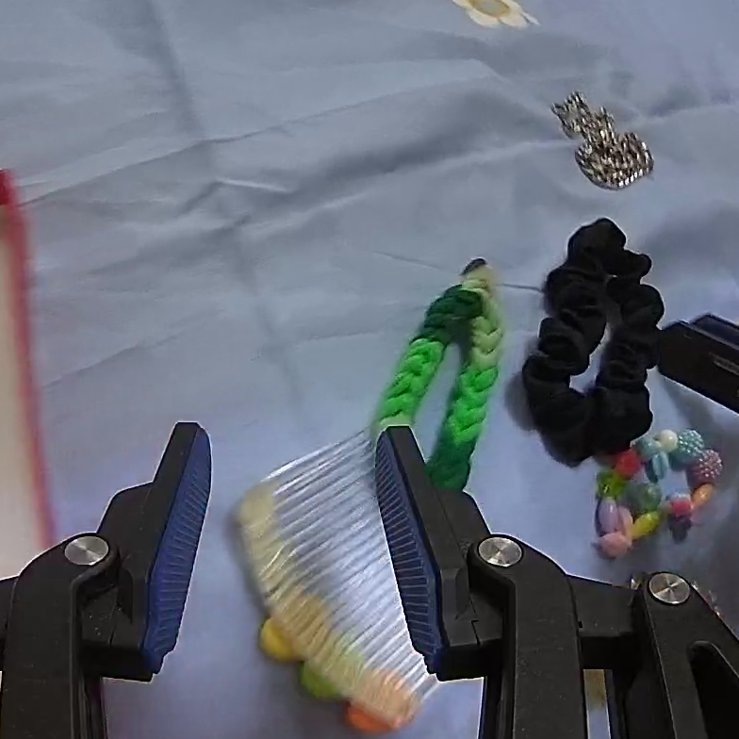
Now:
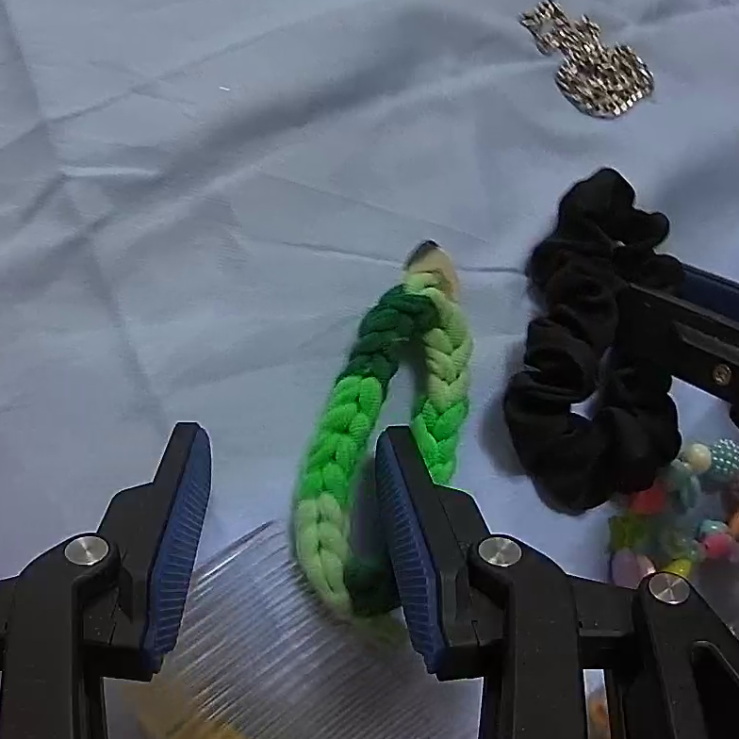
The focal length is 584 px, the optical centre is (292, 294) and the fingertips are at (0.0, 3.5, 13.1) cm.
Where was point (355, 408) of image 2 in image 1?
[424, 359]
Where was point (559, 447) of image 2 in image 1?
[560, 405]
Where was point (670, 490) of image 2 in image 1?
[644, 459]
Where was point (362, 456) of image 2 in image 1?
[427, 391]
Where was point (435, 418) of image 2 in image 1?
[475, 376]
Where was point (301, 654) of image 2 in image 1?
[370, 544]
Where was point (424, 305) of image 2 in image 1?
[474, 298]
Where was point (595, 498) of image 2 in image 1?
[585, 452]
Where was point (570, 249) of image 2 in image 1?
[575, 273]
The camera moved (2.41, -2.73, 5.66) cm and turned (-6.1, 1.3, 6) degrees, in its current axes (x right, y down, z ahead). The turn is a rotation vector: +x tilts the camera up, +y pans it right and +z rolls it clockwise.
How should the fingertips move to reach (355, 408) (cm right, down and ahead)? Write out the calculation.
Same point in image 1: (424, 359)
Lens distortion: small
With the camera's turn undone = (424, 359) rotated by (6.1, -1.3, -6) degrees = (412, 283)
Parallax in y = 283 − 408 = -125 px
Pixels from centre = 283 − 294 = -11 px
Depth = (focal length × move down − pixels from centre × move ahead) ÷ parallax = (584 × (-2.73) − (-11) × 5.66) ÷ (-125) = (-1594.32 − (-62.26)) ÷ (-125) = -1532.06 ÷ (-125) = 12.3 cm
Right of the camera = (x − centre x) × depth ÷ focal length = (355 − 292) × 12.3 ÷ 584 = 1.3 cm
Down from the camera = (y − centre y) × depth ÷ focal length = (408 − 294) × 12.3 ÷ 584 = 2.4 cm
From the fingertips = (right, down, depth) − fingertips = (1.3, 2.4, 12.3) − (0.0, 3.5, 13.1) = (1.3, -1.1, -0.8) cm
Between the fingers? maybe
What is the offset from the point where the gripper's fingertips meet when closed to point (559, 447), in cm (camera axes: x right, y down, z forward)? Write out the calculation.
Same point in image 1: (560, 405)
Lens distortion: noticeable, but triangulation still works here
With the camera's turn undone = (560, 405) rotated by (6.1, -1.3, -6) degrees = (548, 314)
Parallax in y = 314 − 447 = -133 px
Pixels from centre = 314 − 294 = 20 px
Depth = (focal length × move down − pixels from centre × move ahead) ÷ parallax = (584 × (-2.73) − 20 × 5.66) ÷ (-133) = (-1594.32 − 113.2) ÷ (-133) = -1707.52 ÷ (-133) = 12.8 cm
Right of the camera ≈ 6.5 cm
Down from the camera ≈ 3.7 cm
From the fingertips = (right, down, depth) − fingertips = (6.5, 3.7, 12.8) − (0.0, 3.5, 13.1) = (6.5, 0.2, -0.3) cm
Between the fingers? no
